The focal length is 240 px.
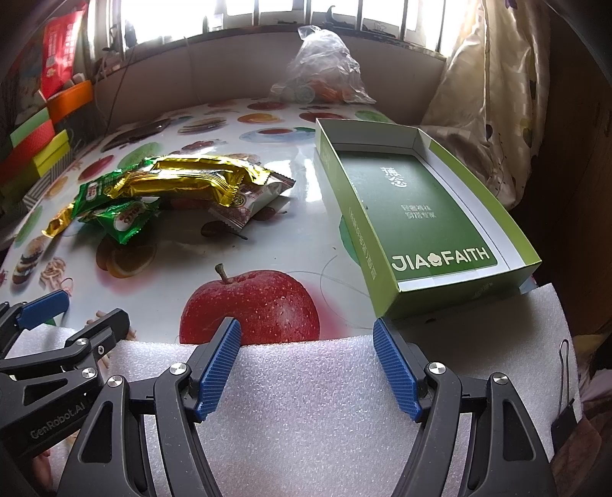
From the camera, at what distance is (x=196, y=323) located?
126 millimetres

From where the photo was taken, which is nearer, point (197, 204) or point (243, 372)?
point (243, 372)

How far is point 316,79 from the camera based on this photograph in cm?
41.1

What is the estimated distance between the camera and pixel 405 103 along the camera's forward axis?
0.562m

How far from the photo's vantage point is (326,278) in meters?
0.149

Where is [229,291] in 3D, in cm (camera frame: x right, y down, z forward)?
(-4.7, 1.9, 14.0)

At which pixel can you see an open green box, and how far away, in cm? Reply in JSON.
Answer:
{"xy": [425, 214], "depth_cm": 19.1}

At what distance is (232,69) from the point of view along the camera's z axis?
1.482 feet

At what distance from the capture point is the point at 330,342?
119 mm

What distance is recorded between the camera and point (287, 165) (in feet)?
0.790

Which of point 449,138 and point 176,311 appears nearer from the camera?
point 176,311

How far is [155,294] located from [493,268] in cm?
26.2

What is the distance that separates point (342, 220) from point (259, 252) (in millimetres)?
71

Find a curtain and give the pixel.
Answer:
(497,96)

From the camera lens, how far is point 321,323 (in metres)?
0.130

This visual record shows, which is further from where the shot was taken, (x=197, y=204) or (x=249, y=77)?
(x=249, y=77)

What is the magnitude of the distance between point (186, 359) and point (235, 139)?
0.295 metres

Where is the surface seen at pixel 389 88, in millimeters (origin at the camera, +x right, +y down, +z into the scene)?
(250, -511, 530)

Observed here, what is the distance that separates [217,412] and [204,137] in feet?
1.179
